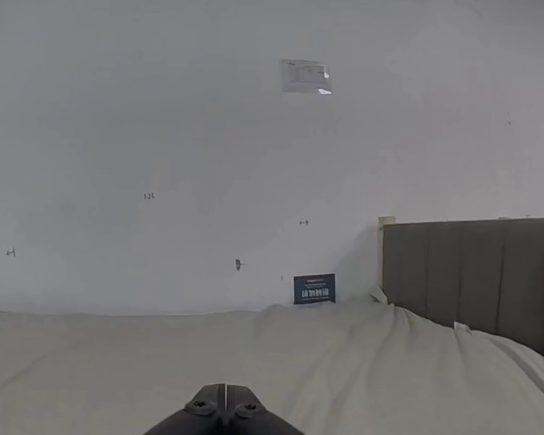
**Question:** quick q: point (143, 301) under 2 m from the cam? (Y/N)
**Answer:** Y

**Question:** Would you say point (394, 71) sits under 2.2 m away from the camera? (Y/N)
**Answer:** Y

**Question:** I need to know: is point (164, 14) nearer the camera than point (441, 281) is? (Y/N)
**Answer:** N

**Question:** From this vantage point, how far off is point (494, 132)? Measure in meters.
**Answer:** 1.56 m or so.

